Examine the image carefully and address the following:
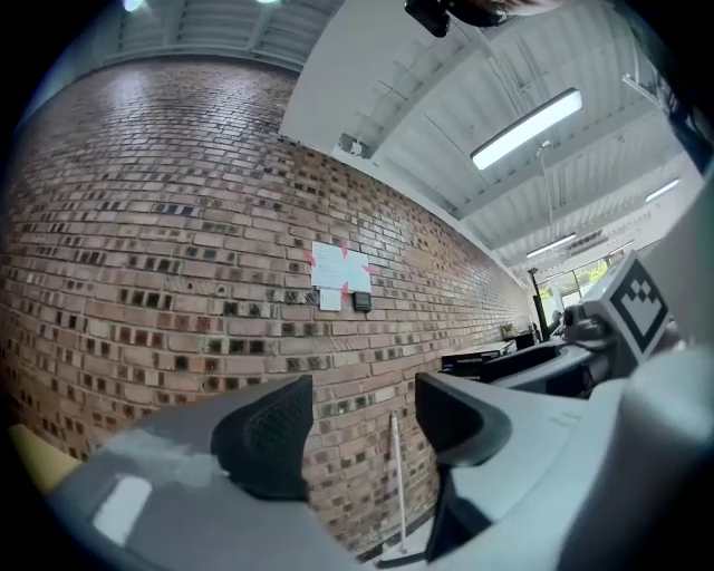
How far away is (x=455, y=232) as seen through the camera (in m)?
1.836

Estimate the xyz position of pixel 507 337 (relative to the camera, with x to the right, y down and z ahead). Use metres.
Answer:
(1.937, 0.625, 1.815)

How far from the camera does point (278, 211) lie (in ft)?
2.201

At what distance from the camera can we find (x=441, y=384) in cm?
6.9

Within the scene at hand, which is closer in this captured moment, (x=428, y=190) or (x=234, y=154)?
(x=234, y=154)

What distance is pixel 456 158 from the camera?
1381 millimetres

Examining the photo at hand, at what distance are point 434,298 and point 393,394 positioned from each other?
68.8 centimetres

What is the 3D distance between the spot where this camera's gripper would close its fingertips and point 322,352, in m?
0.542

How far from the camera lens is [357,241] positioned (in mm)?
873

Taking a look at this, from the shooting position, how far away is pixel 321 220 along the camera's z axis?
78.8 centimetres

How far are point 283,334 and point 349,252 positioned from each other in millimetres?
485

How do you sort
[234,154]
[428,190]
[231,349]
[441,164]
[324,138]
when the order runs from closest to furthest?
[231,349], [234,154], [324,138], [441,164], [428,190]

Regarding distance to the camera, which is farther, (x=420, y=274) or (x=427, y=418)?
(x=420, y=274)

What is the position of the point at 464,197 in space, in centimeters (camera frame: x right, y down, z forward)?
(137.4, -125.5, 190.2)

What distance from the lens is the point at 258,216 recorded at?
0.612 meters

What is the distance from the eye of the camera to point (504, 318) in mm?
2107

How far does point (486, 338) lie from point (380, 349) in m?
1.412

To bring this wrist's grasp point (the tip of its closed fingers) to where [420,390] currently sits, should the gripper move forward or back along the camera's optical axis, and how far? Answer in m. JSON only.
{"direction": "back", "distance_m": 0.028}

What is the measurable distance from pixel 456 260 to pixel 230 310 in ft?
5.922

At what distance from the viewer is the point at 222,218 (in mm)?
525

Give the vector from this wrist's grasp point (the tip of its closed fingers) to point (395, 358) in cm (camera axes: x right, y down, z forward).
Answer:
(15.0, 27.2, 65.9)

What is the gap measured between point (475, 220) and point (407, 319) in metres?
2.490

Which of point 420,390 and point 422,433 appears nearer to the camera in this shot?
point 420,390

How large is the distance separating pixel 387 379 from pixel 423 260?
0.852 meters

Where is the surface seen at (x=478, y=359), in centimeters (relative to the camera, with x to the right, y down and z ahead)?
(62.1, 37.1, 76.9)

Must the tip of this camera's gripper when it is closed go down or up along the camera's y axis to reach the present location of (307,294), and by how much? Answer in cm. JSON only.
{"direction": "up", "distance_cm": 3.7}

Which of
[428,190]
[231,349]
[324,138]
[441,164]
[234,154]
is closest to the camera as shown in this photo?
[231,349]
